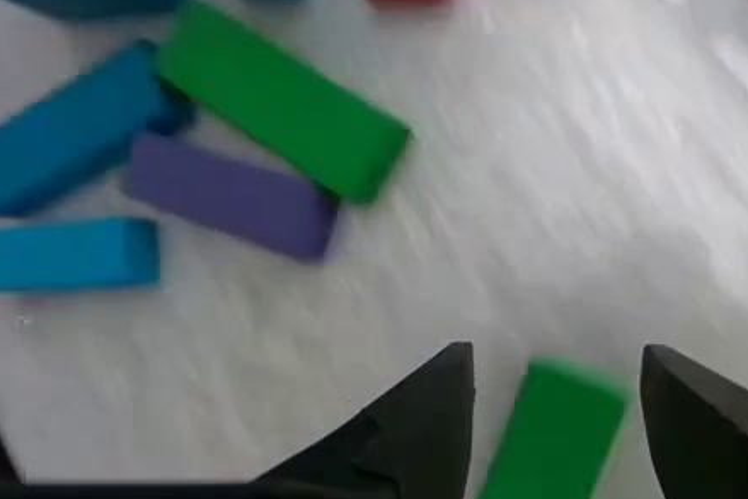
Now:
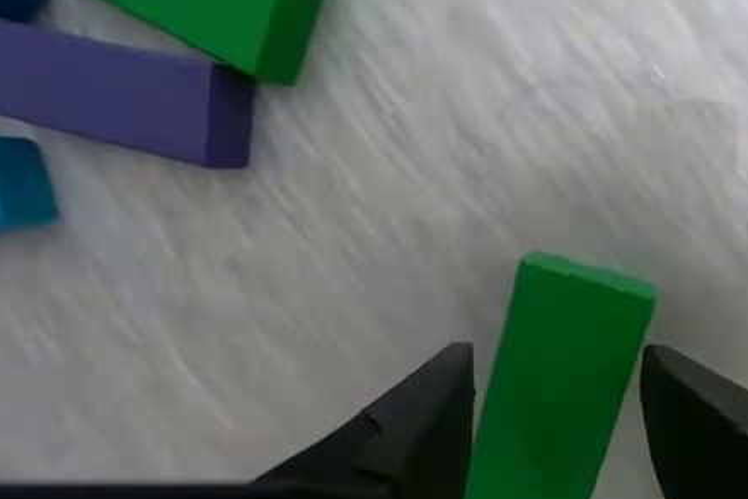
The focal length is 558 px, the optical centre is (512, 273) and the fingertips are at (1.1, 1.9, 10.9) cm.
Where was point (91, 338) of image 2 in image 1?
[160, 380]
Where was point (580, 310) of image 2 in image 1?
[571, 403]
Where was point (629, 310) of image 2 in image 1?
[609, 406]
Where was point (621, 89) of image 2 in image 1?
[613, 239]
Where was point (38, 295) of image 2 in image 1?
[125, 341]
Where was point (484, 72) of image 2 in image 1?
[513, 214]
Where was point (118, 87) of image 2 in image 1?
[239, 194]
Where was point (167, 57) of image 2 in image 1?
[281, 176]
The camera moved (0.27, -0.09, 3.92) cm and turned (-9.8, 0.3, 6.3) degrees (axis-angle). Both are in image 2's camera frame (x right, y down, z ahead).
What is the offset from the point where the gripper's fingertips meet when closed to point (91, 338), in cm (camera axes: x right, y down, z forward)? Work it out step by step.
Match in image 1: (160, 380)
Lens distortion: small
Without the rotation = (160, 380) rotated by (9.8, -0.3, -6.3) degrees = (173, 321)
Disparity in x = 173 − 91 = 82 px
Pixels from centre = 173 − 512 = -339 px
Depth = (focal length × move right − pixels from centre × move ahead) ÷ disparity = (558 × 0.27 − (-339) × 3.92) ÷ 82 = (150.66 − (-1328.88)) ÷ 82 = 1479.54 ÷ 82 = 18.0 cm
Right of the camera ≈ -13.8 cm
Down from the camera ≈ 2.1 cm
From the fingertips = (right, down, depth) − fingertips = (-13.8, 2.1, 18.0) − (1.1, 1.9, 10.9) = (-14.9, 0.2, 7.1) cm
Is that point where the fingertips would close? no
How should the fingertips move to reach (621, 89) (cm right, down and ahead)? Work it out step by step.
Match in image 1: (613, 239)
Lens distortion: small
Without the rotation = (613, 239) rotated by (9.8, -0.3, -6.3) degrees = (603, 130)
Disparity in y = 130 − 89 = 41 px
Pixels from centre = 130 − 273 = -143 px
Depth = (focal length × move down − pixels from centre × move ahead) ÷ disparity = (558 × (-0.09) − (-143) × 3.92) ÷ 41 = (-50.22 − (-560.56)) ÷ 41 = 510.34 ÷ 41 = 12.4 cm
Right of the camera = (x − centre x) × depth ÷ focal length = (621 − 512) × 12.4 ÷ 558 = 2.4 cm
Down from the camera = (y − centre y) × depth ÷ focal length = (89 − 273) × 12.4 ÷ 558 = -4.1 cm
From the fingertips = (right, down, depth) − fingertips = (2.4, -4.1, 12.4) − (1.1, 1.9, 10.9) = (1.3, -6.0, 1.5) cm
Is that point where the fingertips would close? no
